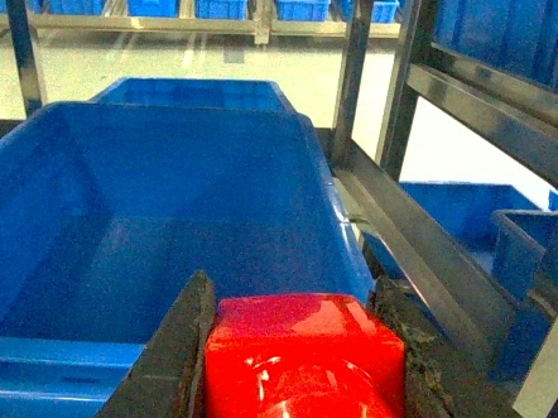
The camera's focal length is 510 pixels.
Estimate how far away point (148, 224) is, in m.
0.684
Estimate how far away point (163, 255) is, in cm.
62.5
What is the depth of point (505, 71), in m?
0.763
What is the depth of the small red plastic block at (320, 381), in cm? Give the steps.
True size ≈ 2.9 cm
Edge pixels: (206, 381), (403, 381)
Size in pixels = 403 − 206 = 197 px
Depth = focal length × true size ÷ size in pixels = 510 × 2.9 ÷ 197 = 7.5 cm
